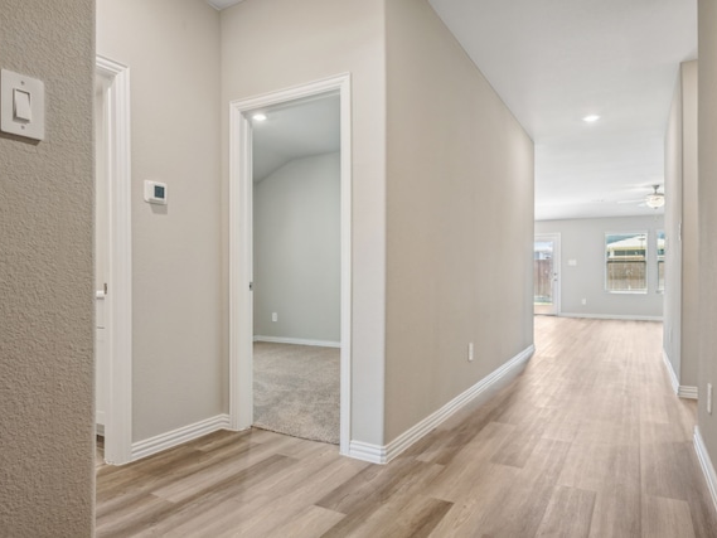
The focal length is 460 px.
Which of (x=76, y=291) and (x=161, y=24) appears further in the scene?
(x=161, y=24)

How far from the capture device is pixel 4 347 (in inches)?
31.7

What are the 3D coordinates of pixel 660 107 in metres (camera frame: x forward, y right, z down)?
(4.46, 2.95, -1.57)

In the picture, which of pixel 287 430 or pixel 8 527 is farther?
pixel 287 430

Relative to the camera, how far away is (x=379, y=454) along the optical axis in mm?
2365

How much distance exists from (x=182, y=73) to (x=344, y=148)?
1068 millimetres

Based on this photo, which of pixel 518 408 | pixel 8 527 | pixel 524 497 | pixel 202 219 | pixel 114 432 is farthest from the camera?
pixel 518 408

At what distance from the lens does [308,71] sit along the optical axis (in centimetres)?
264

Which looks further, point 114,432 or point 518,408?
point 518,408

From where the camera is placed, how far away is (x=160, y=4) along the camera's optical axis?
2.57 m

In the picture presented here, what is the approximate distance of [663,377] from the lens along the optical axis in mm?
4331

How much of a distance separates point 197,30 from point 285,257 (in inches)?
156

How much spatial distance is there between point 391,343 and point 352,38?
5.35 feet

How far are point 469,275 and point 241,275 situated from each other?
1.72 metres

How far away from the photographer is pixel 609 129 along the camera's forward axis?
5080 mm

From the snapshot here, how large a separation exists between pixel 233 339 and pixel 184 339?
0.30 m

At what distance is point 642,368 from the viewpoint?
4.77 metres

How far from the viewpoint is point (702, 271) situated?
7.56 ft

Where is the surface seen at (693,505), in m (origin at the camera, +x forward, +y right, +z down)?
(1.90, 1.40, 0.99)

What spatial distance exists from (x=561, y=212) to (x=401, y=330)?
936cm

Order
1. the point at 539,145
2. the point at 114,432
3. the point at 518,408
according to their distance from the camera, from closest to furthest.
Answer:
1. the point at 114,432
2. the point at 518,408
3. the point at 539,145

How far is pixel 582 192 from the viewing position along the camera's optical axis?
8381 mm

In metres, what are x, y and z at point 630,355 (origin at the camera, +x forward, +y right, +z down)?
(5.54, 3.30, 1.05)
